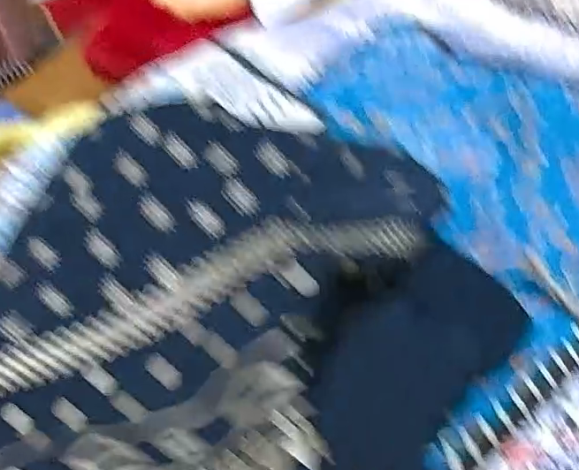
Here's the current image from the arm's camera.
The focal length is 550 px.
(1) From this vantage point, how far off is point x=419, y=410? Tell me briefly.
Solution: The range from the camera to point x=419, y=410 is 188 millimeters.
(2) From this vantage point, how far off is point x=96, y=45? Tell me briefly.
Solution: The range from the camera to point x=96, y=45 is 526 millimeters.
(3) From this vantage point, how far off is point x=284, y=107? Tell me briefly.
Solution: The range from the camera to point x=284, y=107 is 370 millimeters.
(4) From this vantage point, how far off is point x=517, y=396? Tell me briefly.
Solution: The range from the camera to point x=517, y=396 is 192 millimeters.
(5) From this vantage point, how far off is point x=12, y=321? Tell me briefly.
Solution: The range from the camera to point x=12, y=321 is 211 millimeters.
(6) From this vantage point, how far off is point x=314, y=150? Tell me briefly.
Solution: The range from the camera to point x=314, y=150 is 256 millimeters.
